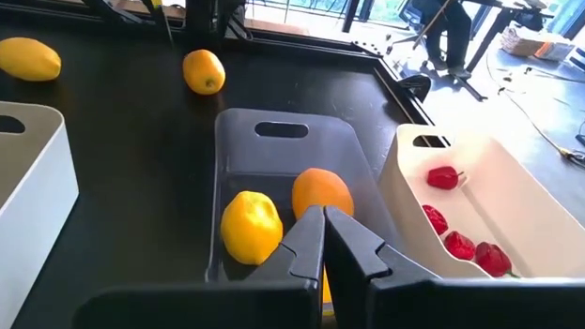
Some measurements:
the spot at (x=184, y=101) depth (millimetres) = 434
3D dist the spot at (x=361, y=100) to the spot at (x=333, y=79) (millimetres) = 78
distance from camera to the spot at (x=333, y=79) (millimetres) = 582
distant one of the spot at (x=361, y=100), the spot at (x=558, y=85) = spot at (x=558, y=85)
camera distance difference the spot at (x=547, y=82) vs the spot at (x=411, y=106) (millimetres) = 2835
the spot at (x=533, y=31) depth (millimetres) = 3717
Distance (the spot at (x=411, y=106), the spot at (x=184, y=101)) (millimetres) = 379
